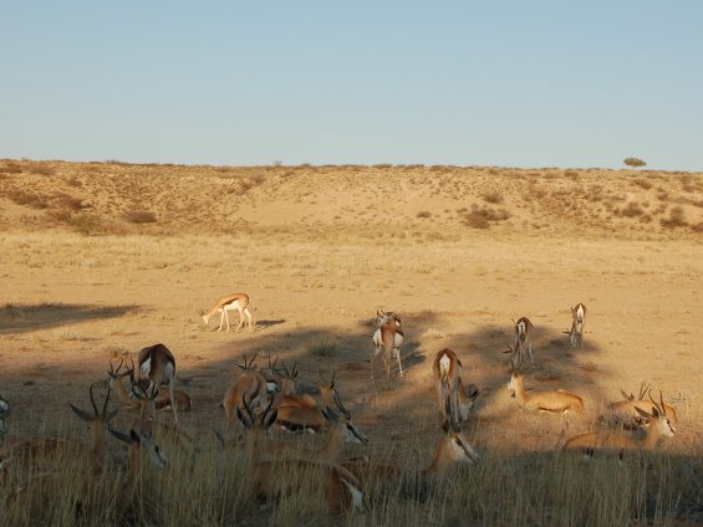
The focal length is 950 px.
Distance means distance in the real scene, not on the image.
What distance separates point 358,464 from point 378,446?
235cm

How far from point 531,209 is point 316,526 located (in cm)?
5866

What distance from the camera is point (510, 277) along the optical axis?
31.6 meters

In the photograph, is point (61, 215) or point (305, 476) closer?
point (305, 476)

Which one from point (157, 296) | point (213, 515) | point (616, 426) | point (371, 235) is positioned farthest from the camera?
point (371, 235)

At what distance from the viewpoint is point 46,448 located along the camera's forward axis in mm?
7675

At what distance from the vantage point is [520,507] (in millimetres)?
6371

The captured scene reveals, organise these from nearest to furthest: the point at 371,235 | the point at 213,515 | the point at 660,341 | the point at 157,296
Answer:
the point at 213,515 < the point at 660,341 < the point at 157,296 < the point at 371,235

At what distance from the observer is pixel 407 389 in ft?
45.6

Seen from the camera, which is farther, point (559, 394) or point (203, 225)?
point (203, 225)

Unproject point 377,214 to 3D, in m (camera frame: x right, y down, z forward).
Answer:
(1.71, -3.26, 63.07)

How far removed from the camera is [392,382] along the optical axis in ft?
47.2

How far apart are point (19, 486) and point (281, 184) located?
67717mm

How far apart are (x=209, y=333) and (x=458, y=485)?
40.0 ft

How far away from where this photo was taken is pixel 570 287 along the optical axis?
29.3 meters

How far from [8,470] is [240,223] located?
54.5 meters

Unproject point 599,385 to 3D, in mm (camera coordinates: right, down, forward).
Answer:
(3746, 1859, 14672)

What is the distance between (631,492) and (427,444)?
3.43 m

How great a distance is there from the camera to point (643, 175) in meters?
76.3

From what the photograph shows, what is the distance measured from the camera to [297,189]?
70923mm

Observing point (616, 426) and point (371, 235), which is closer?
point (616, 426)

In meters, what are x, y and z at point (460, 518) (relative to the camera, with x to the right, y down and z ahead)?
(0.76, 1.79, 6.70)

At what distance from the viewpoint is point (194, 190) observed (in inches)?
2778
